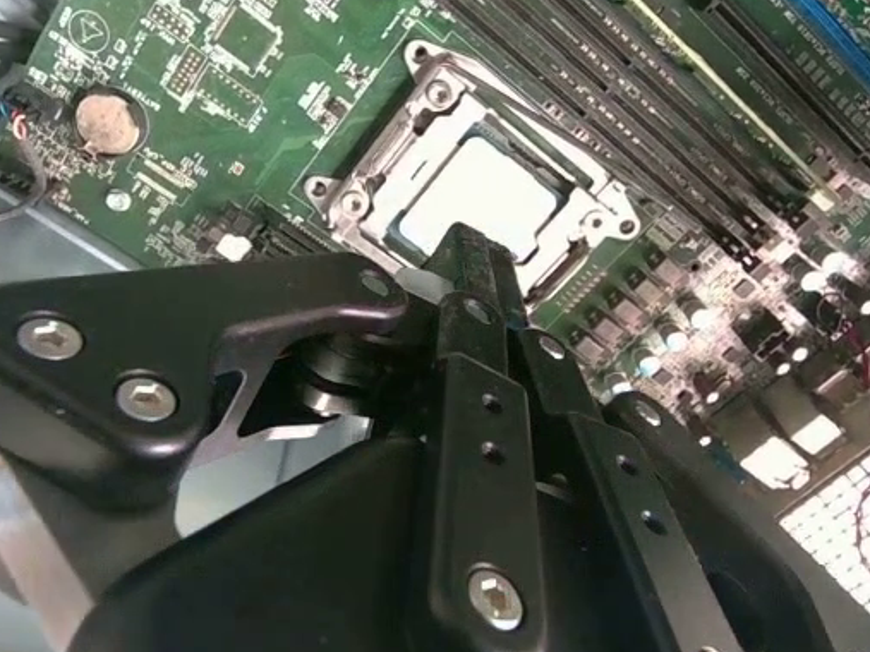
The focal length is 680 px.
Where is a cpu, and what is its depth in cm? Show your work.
Position in the image: (476, 196)
Endpoints: (435, 178), (528, 253)
Size in the image = √((528 - 435)² + (253 - 178)²) = 119 px
True size ≈ 4.3 cm
Distance from the camera = focal length × true size / size in the image = 680 × 4.3 / 119 = 24.6 cm
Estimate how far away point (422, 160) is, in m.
0.23
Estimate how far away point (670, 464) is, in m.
0.11
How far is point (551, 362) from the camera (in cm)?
12.1
